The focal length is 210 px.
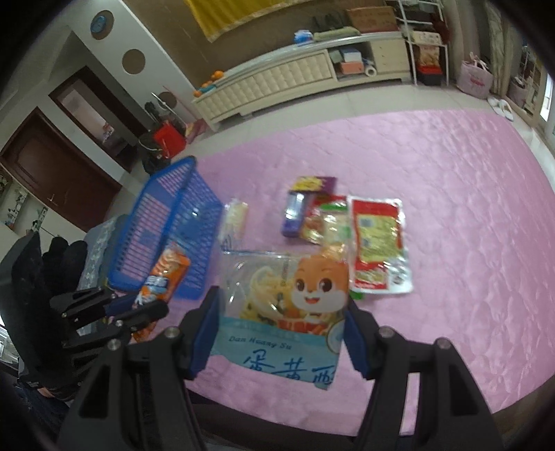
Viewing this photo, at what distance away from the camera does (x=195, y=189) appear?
1.141 feet

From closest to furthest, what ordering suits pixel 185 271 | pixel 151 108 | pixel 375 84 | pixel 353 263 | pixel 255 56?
pixel 185 271, pixel 353 263, pixel 375 84, pixel 255 56, pixel 151 108

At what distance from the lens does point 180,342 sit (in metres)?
0.07

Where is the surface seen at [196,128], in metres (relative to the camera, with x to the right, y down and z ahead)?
(-0.857, -1.118, 1.889)

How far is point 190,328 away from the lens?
7.8 cm

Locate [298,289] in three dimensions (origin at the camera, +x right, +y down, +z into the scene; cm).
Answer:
(1.0, 2.5, 9.8)

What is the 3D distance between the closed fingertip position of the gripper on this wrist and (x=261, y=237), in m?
0.24

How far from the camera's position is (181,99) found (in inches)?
64.92

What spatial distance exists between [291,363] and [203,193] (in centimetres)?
35.1

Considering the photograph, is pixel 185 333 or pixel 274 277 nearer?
pixel 185 333

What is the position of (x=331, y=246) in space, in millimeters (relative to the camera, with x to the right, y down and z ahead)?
(71, 14, 284)

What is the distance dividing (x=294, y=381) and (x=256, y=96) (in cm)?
172.6

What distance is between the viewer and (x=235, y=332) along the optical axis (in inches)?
3.98

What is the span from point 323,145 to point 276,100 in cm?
131.5

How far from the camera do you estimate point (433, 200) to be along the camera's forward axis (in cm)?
26.0

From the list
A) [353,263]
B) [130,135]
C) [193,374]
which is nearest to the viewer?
[193,374]

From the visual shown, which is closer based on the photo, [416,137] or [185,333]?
[185,333]

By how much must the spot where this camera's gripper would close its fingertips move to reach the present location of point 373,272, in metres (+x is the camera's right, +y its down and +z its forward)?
(0.121, 0.011, 0.121)

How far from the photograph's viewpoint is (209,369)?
280 mm

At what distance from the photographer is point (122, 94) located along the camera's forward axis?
6.850 ft

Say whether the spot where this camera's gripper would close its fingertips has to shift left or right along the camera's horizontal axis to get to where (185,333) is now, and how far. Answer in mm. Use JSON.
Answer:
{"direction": "left", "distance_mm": 39}

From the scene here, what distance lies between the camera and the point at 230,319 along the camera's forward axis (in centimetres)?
10.3

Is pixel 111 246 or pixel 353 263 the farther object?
pixel 111 246

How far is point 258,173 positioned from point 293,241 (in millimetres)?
197

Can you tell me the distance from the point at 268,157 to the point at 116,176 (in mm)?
3082

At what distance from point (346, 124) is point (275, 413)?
55.5 centimetres

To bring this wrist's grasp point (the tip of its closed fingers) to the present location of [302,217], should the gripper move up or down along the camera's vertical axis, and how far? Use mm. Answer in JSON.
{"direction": "up", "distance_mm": 65}
